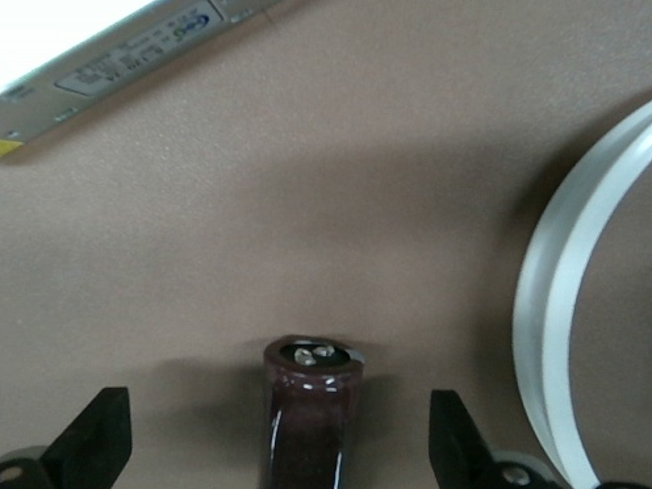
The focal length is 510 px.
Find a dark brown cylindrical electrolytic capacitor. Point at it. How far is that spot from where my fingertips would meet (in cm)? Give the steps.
Where the fingertips would meet: at (279, 417), depth ≈ 16.4 cm
Dark brown cylindrical electrolytic capacitor: at (314, 373), depth ≈ 14.1 cm
Ahead = object depth - fingertip depth = 14.1 - 16.4 = -2.3 cm
Right of the fingertips ≈ 1.1 cm
Down from the fingertips ≈ -2.1 cm
Total distance = √(ahead² + right² + down²) = √((-2.3)² + 1.1² + (-2.1)²) = 3.3 cm
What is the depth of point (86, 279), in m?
0.169
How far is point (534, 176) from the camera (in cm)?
15.7
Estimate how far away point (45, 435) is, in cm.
17.5
